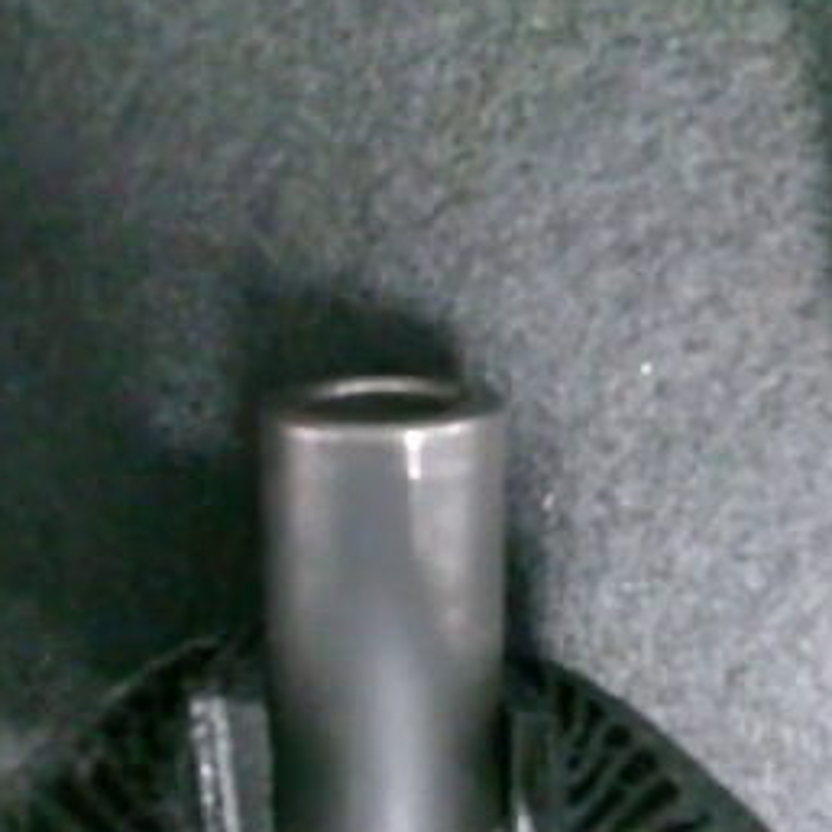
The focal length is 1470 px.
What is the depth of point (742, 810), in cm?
9.9
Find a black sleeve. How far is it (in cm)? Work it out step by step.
Position in the image: (377, 568)
Edge pixels: (267, 628), (506, 628)
Span in the image = 506 - 267 = 239 px
True span: about 1.9 cm
Distance from the camera = focal length * true span / span in the image = 1470 * 1.9 / 239 = 11.7 cm
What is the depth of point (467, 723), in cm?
11.2
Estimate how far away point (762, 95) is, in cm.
12.0
